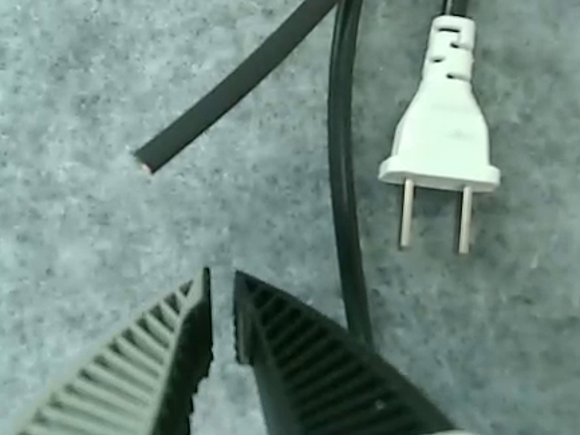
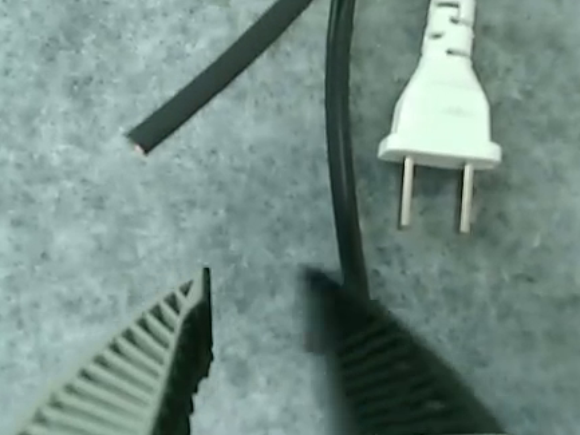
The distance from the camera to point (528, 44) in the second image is 143 millimetres.
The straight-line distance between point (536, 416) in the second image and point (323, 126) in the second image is 87 millimetres.
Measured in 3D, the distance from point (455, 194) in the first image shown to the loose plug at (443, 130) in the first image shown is 19 millimetres.
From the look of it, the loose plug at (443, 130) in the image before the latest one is 139 millimetres from the camera.
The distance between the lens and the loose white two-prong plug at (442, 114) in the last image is 134 millimetres.
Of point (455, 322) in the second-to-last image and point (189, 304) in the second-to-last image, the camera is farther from point (455, 322) in the second-to-last image.
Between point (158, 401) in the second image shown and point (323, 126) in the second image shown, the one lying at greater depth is point (323, 126) in the second image shown.
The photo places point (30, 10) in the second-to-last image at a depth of 144 millimetres.
